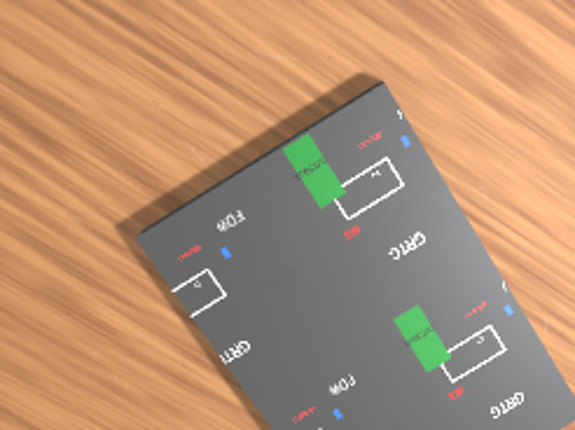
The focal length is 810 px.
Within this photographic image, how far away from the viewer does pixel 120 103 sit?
373mm

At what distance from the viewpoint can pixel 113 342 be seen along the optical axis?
1.315ft

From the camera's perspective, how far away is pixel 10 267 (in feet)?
1.29

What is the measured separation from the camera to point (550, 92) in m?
0.37

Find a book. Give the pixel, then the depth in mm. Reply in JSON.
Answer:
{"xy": [363, 316], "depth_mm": 382}

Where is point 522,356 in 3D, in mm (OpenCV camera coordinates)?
(115, 69, 386)

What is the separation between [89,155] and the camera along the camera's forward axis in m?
0.38

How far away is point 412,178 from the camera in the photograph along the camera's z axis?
1.200 feet

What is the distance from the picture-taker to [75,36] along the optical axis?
36.6 centimetres

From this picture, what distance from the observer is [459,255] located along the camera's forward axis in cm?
37.4
